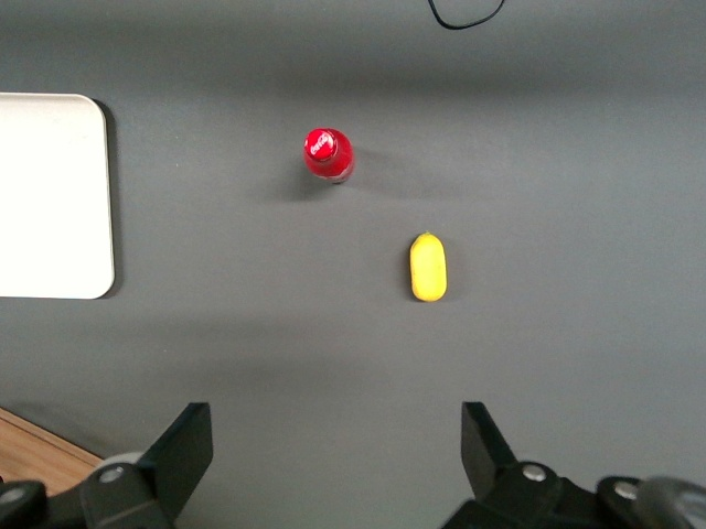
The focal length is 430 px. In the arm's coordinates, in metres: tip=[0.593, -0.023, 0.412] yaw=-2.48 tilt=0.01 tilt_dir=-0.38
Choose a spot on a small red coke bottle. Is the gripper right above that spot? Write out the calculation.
Small red coke bottle: pixel (329, 159)
Spot straight below the gripper: (354, 267)
Offset right in the image ≈ -0.016 m
Offset up in the image ≈ 0.121 m
Image right, in the arm's axes = (cos(yaw), sin(yaw)) = (cos(-2.48), sin(-2.48)) = (-0.789, -0.614)
Image up, in the arm's axes = (-sin(yaw), cos(yaw)) = (0.614, -0.789)
Move = offset right * image right + offset up * image up = -0.016 * (-0.789, -0.614) + 0.121 * (0.614, -0.789) = (0.087, -0.086) m
Target = tip + move = (0.593, -0.023) + (0.087, -0.086) = (0.680, -0.109) m
Distance to move = sqrt(0.087^2 + (-0.086)^2) = 0.122 m
Lined up (within 0.02 m)? 0.122 >= 0.02, so no
